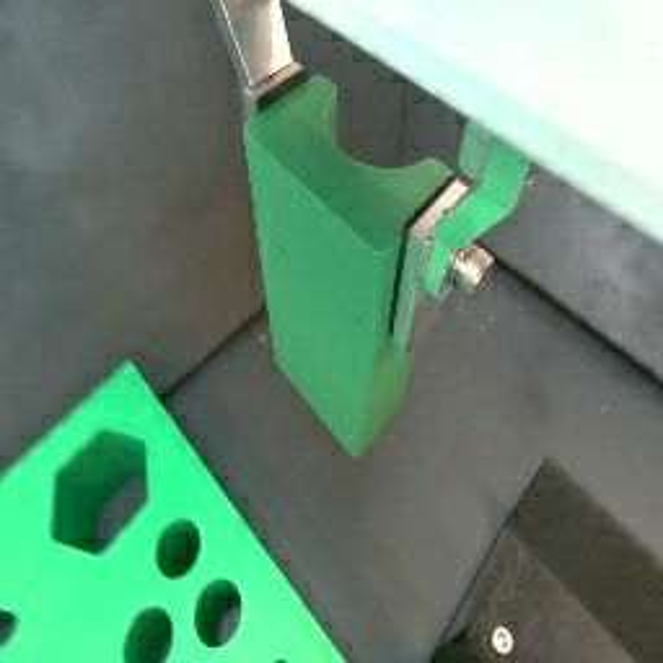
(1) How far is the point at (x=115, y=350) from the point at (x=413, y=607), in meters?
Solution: Just about 0.22 meters.
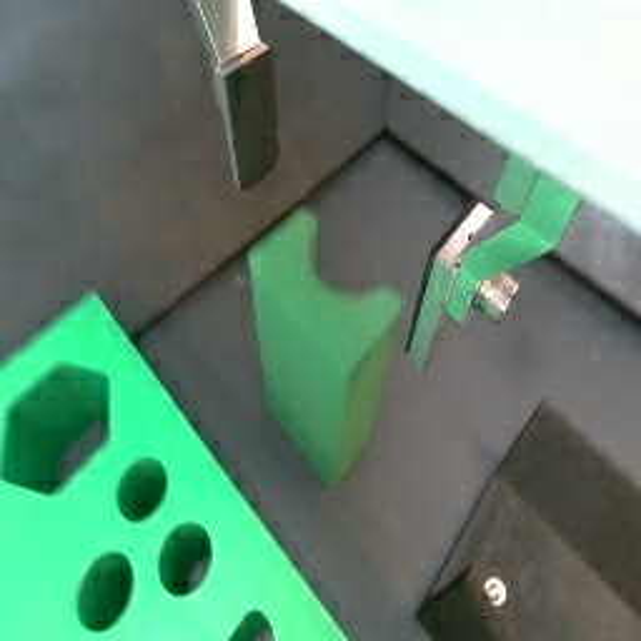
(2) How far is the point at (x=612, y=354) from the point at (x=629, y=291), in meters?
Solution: Just about 0.04 meters.
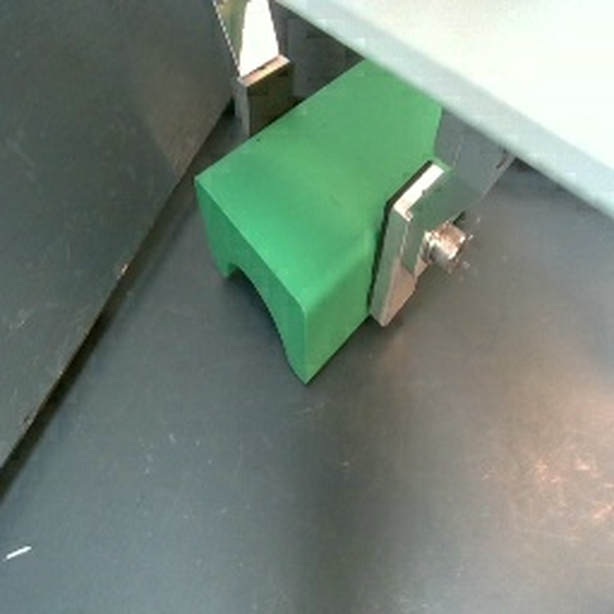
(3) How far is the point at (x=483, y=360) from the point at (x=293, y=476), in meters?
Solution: Just about 0.08 meters.
